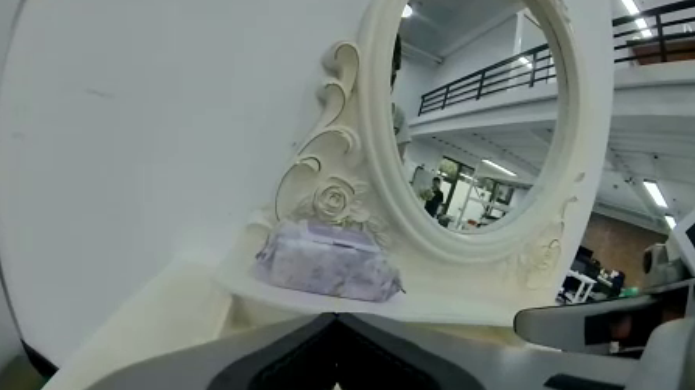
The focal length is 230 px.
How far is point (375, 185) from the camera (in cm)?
35.1
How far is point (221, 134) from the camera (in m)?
0.35
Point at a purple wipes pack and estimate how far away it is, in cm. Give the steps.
Location: (330, 263)
Opposite edges: (263, 248), (398, 273)
Span in pixels = √((398 - 263)² + (273 - 248)²) = 137 px
Physical span ≈ 15.7 cm
Distance = focal length × physical span / span in pixels = 230 × 15.7 / 137 = 26.4 cm
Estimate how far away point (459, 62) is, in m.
4.83
